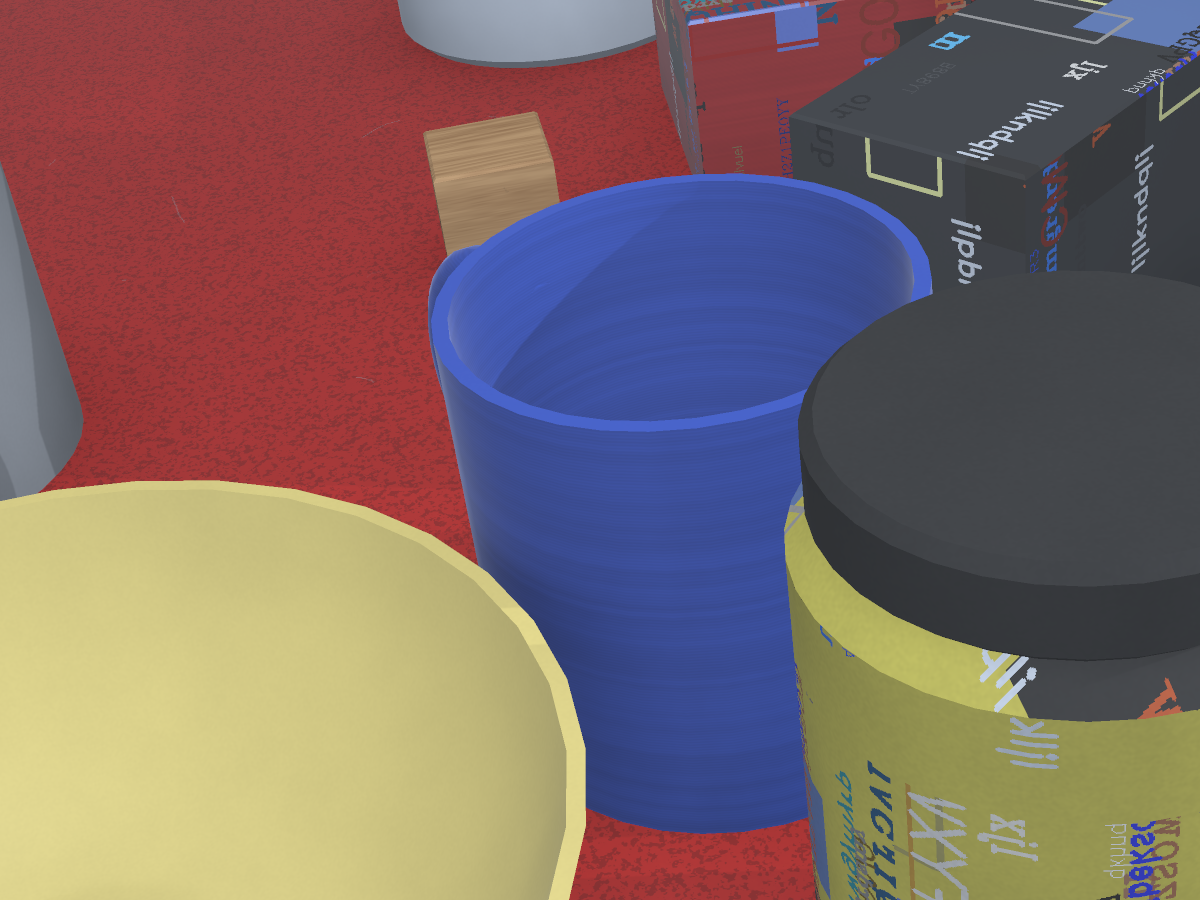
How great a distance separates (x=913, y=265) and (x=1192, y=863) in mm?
134

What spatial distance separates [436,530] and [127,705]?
0.095 m

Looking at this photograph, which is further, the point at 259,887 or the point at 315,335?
the point at 315,335

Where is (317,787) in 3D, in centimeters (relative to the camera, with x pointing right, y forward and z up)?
(-5.3, 36.8, -6.4)

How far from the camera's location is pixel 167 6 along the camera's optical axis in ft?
2.502

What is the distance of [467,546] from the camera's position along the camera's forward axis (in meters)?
0.449

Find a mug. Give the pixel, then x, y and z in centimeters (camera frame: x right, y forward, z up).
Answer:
[663,502], at (1.0, 32.2, -0.9)

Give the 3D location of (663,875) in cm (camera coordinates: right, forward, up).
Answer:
(1.2, 35.8, -7.8)

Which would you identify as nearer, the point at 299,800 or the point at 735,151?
the point at 299,800

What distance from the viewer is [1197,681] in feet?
0.755

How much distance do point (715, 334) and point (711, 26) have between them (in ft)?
0.501

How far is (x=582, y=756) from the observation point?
0.304m

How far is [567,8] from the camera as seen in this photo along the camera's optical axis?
653mm

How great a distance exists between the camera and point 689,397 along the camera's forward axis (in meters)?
0.413

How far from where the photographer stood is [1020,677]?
0.233 m

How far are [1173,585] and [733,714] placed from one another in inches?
5.36

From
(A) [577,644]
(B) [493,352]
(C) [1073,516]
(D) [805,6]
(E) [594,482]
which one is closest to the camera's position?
(C) [1073,516]

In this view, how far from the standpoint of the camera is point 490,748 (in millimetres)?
340
